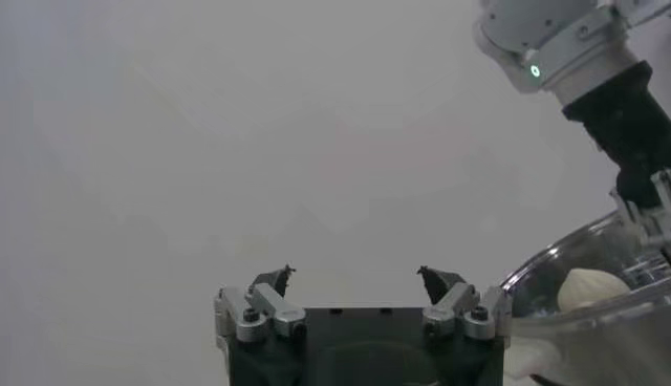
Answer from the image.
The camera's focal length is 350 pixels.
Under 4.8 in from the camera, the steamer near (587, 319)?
no
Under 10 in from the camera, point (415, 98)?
no
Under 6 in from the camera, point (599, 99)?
no
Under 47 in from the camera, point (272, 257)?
yes
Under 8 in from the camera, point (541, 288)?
no
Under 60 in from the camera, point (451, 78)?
yes
